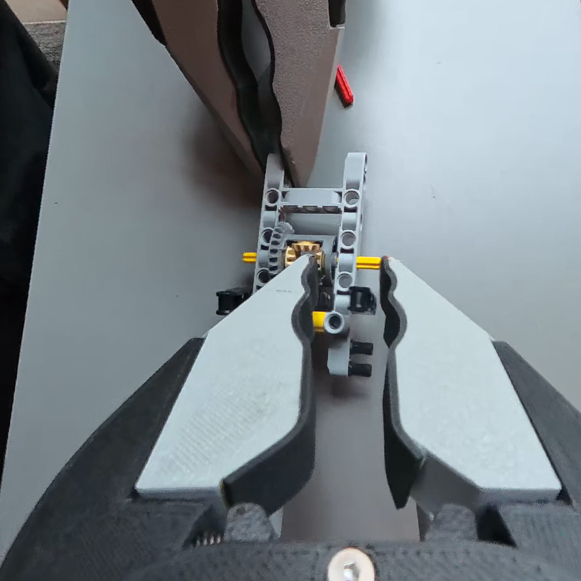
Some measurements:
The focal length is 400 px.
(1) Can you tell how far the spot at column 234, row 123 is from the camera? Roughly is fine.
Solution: 16 centimetres
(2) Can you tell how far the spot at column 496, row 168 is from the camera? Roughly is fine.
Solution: 16 centimetres
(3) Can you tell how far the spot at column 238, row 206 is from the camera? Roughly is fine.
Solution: 19 centimetres
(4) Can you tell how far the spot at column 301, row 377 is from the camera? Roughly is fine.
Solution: 8 centimetres
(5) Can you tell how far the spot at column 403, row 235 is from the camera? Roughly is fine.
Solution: 17 centimetres
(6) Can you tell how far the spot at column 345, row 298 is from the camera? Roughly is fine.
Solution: 14 centimetres
